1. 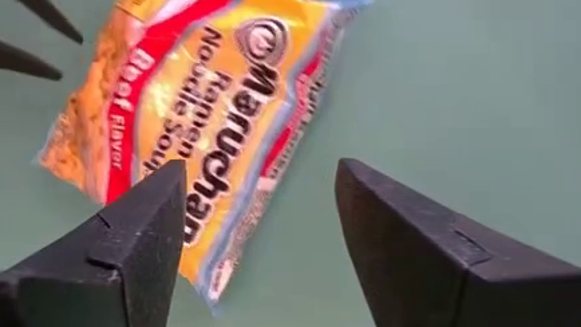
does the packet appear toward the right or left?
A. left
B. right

A

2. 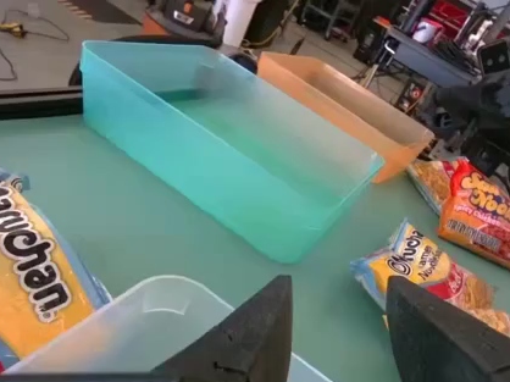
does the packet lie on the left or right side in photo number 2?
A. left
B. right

B

